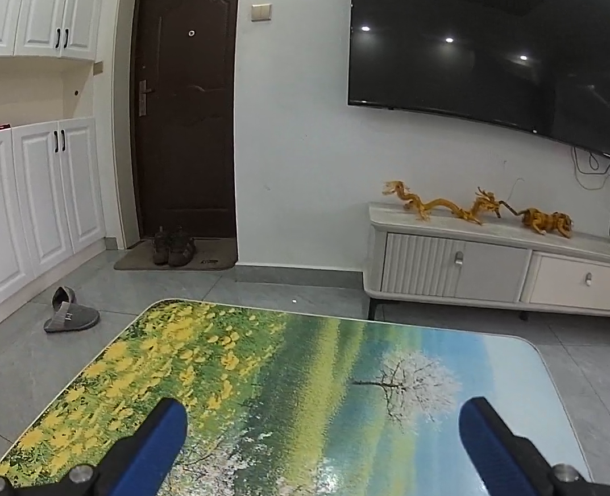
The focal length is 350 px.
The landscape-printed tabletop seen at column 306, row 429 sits 290 mm from the camera.
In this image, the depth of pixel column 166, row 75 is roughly 1998 mm.
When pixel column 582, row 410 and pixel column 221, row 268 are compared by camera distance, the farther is pixel column 221, row 268.
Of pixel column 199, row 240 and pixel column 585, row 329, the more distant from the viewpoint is pixel column 199, row 240.
